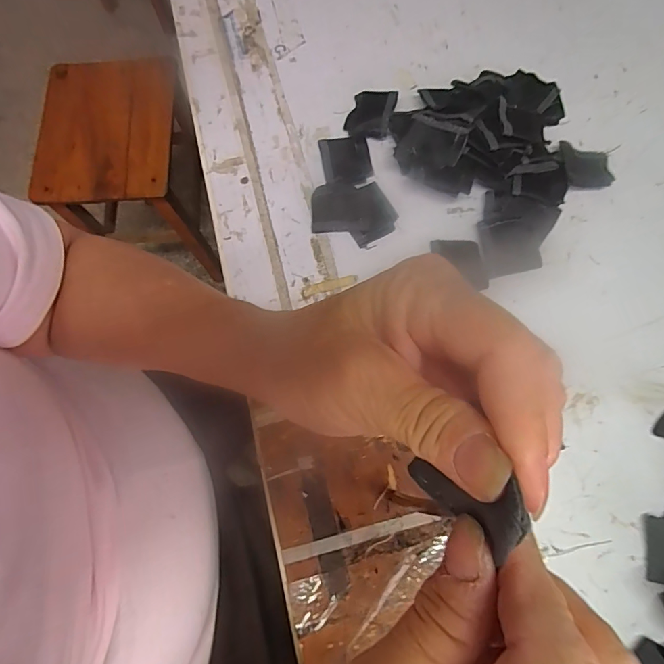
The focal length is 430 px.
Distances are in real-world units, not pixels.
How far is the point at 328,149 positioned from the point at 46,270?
0.284 m

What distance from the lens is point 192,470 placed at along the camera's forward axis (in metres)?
0.347

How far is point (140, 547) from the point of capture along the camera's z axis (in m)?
0.287

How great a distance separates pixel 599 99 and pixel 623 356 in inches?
10.68

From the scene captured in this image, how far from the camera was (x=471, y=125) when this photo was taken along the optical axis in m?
0.378

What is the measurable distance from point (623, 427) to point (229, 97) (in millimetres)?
480

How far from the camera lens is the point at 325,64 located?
1.487 ft

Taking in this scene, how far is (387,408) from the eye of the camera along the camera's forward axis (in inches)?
4.83

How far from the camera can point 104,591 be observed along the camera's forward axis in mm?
267

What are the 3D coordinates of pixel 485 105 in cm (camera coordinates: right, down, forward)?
(14.4, -21.1, 39.0)

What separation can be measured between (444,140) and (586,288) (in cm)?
18.2

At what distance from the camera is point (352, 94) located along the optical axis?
0.439 meters

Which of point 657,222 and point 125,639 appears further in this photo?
point 657,222

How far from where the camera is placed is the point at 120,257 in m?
0.249

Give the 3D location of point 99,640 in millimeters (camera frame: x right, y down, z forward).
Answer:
(-135, 180, 263)

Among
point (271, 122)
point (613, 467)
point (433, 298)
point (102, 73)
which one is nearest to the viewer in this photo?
point (433, 298)

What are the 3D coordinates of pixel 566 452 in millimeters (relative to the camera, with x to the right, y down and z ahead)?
(183, 93, 336)

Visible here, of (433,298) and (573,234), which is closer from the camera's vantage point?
(433,298)

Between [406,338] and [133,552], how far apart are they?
251mm

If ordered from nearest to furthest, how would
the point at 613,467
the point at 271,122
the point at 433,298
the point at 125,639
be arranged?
the point at 433,298 < the point at 125,639 < the point at 613,467 < the point at 271,122

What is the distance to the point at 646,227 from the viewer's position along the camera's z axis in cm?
38.9

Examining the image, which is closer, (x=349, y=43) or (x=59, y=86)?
(x=349, y=43)

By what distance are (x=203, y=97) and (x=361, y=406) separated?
445 mm
